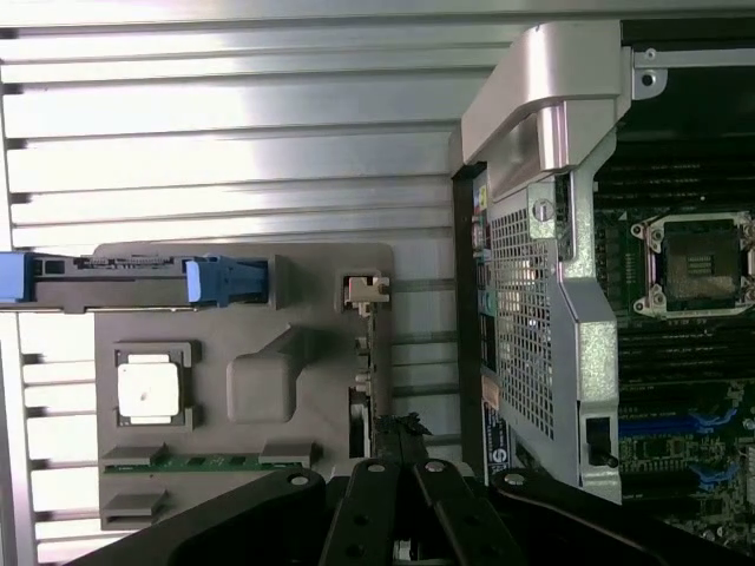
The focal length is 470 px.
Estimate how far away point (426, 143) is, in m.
0.347
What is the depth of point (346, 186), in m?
0.348
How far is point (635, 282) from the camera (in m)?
0.336
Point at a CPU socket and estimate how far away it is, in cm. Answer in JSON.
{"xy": [698, 254], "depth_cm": 33.6}
